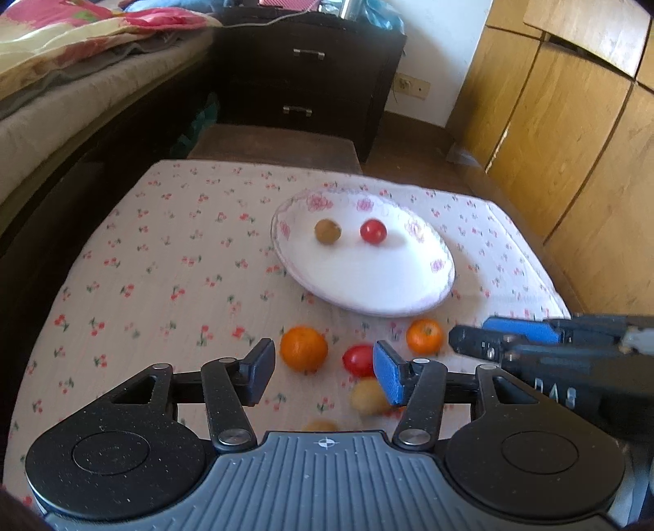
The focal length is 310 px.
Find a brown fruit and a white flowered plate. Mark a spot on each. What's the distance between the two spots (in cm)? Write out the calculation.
Brown fruit: at (327, 230), depth ≈ 31.1 cm
White flowered plate: at (368, 282), depth ≈ 29.3 cm
Difference across the image ≈ 6.5 cm
Depth difference = 31.1 - 29.3 = 1.8 cm
Straight-line distance = √(difference across the image² + depth difference²) = √(6.5² + 1.8²) = 6.7 cm
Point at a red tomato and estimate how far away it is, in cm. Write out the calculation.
Pixel: (373, 232)
Edges: (364, 222), (383, 241)
Size in the image = √((383 - 364)² + (241 - 222)²) = 27 px
Physical size ≈ 2.9 cm
Distance = focal length · physical size / size in the image = 310 · 2.9 / 27 = 33.3 cm
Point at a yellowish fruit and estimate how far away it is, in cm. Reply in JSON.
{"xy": [368, 396], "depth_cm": 19.7}
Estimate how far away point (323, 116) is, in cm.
90.7
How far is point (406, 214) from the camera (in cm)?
35.4
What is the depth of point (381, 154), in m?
1.160
